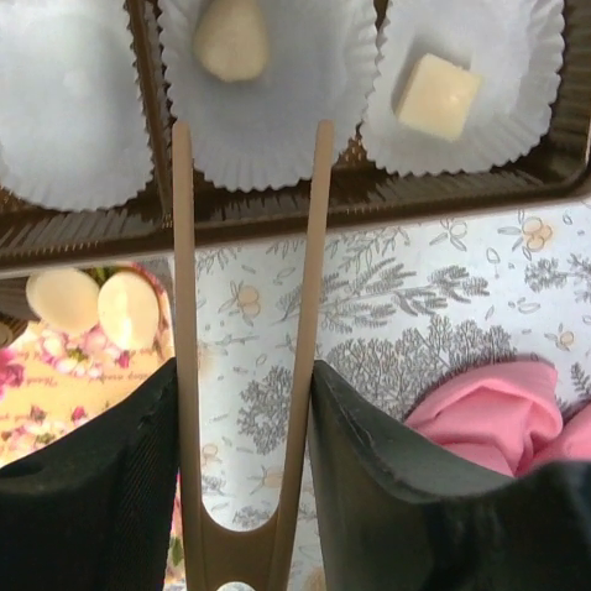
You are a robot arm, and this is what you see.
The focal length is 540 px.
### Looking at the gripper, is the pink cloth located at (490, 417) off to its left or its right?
Right.

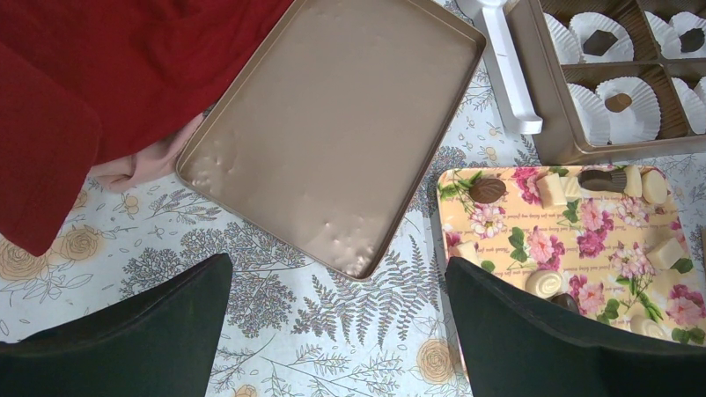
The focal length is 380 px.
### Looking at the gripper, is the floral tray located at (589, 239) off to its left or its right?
Right.

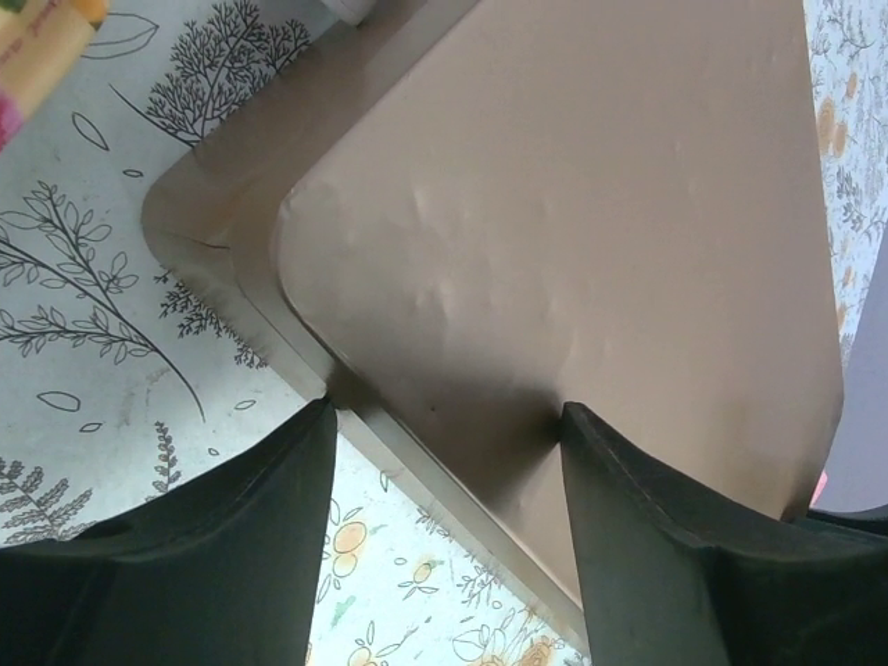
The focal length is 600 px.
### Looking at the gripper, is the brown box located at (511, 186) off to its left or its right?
Right.

